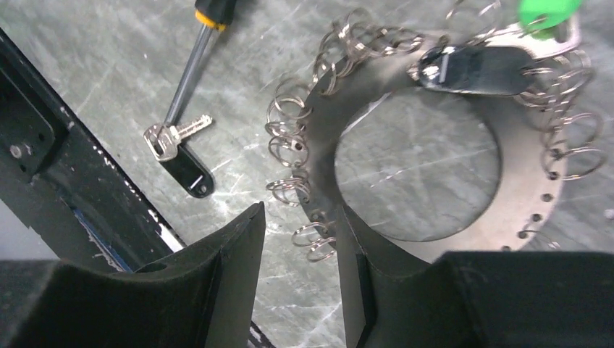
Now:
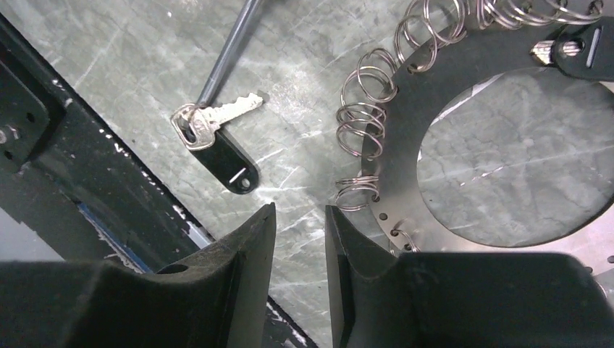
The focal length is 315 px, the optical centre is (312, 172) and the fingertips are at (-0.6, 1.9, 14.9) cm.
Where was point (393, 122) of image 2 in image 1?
[311, 135]
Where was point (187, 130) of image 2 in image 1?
[157, 144]
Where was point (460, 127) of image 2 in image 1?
[364, 137]
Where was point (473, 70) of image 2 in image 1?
[366, 91]
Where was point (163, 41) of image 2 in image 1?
[141, 76]
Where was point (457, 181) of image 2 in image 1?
[368, 183]
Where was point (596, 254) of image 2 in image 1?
[491, 244]
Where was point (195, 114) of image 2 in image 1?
[162, 131]
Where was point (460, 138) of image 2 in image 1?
[365, 147]
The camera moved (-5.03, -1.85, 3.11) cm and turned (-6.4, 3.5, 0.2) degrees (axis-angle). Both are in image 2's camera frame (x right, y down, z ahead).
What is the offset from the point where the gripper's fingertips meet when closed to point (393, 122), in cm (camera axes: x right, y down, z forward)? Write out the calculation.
Match in image 1: (311, 135)
Lens distortion: small
Without the rotation = (311, 135) rotated by (6.4, -3.5, -0.2) degrees = (291, 99)
Shift in x = 291 - 393 = -102 px
Pixels from centre = 291 - 312 = -21 px
Depth = (focal length * move right - pixels from centre * move ahead) / shift = (315 * (-5.03) - (-21) * 3.11) / (-102) = (-1584.45 - (-65.31)) / (-102) = -1519.14 / (-102) = 14.9 cm
Right of the camera = (x - centre x) * depth / focal length = (393 - 312) * 14.9 / 315 = 3.8 cm
Down from the camera = (y - centre y) * depth / focal length = (122 - 172) * 14.9 / 315 = -2.4 cm
From the fingertips = (right, down, depth) - fingertips = (3.8, -2.4, 14.9) - (-0.6, 1.9, 14.9) = (4.4, -4.3, 0.0) cm
Between the fingers? no
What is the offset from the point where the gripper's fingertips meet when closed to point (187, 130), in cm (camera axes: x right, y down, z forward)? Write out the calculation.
Match in image 1: (157, 144)
Lens distortion: small
Without the rotation = (157, 144) rotated by (6.4, -3.5, -0.2) degrees = (129, 107)
Shift in x = 129 - 187 = -58 px
Pixels from centre = 129 - 312 = -183 px
Depth = (focal length * move right - pixels from centre * move ahead) / shift = (315 * (-5.03) - (-183) * 3.11) / (-58) = (-1584.45 - (-569.13)) / (-58) = -1015.32 / (-58) = 17.5 cm
Right of the camera = (x - centre x) * depth / focal length = (187 - 312) * 17.5 / 315 = -6.9 cm
Down from the camera = (y - centre y) * depth / focal length = (130 - 172) * 17.5 / 315 = -2.3 cm
From the fingertips = (right, down, depth) - fingertips = (-6.9, -2.3, 17.5) - (-0.6, 1.9, 14.9) = (-6.3, -4.2, 2.6) cm
Between the fingers? no
